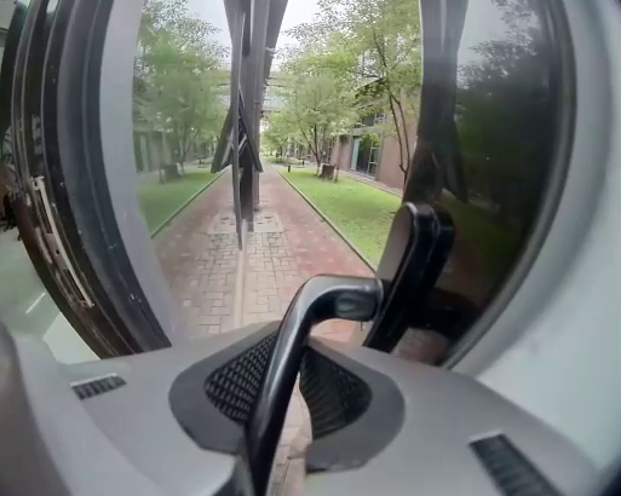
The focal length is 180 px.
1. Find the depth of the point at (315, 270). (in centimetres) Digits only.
208.7
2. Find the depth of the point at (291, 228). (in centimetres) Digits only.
302.1
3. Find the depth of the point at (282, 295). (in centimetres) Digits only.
166.6
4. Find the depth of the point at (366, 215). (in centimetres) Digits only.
386.4
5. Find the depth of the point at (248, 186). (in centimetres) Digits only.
237.5
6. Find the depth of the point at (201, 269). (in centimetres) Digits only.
179.5
